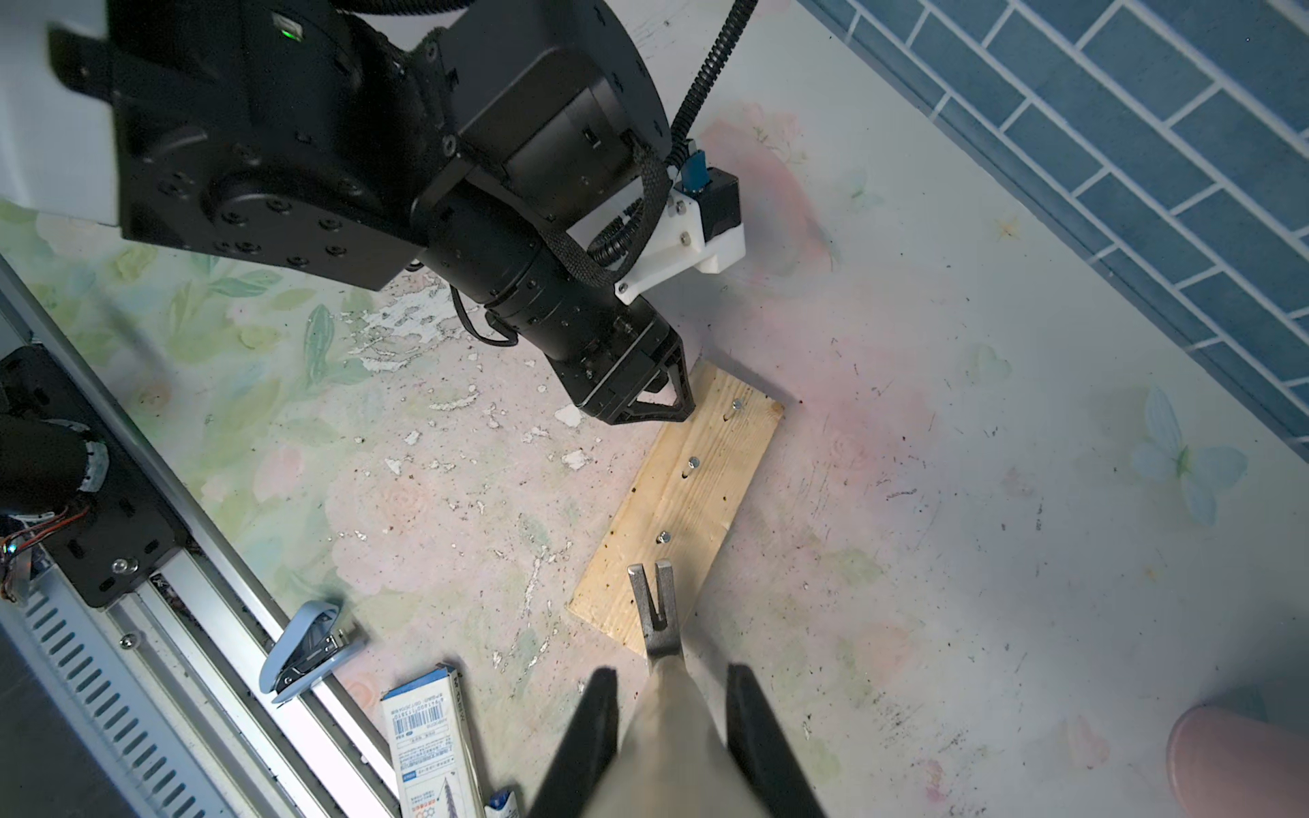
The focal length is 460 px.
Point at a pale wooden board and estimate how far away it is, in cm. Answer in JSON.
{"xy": [688, 506], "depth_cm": 34.3}
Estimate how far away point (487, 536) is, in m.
0.367
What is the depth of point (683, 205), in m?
0.243
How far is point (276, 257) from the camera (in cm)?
15.9
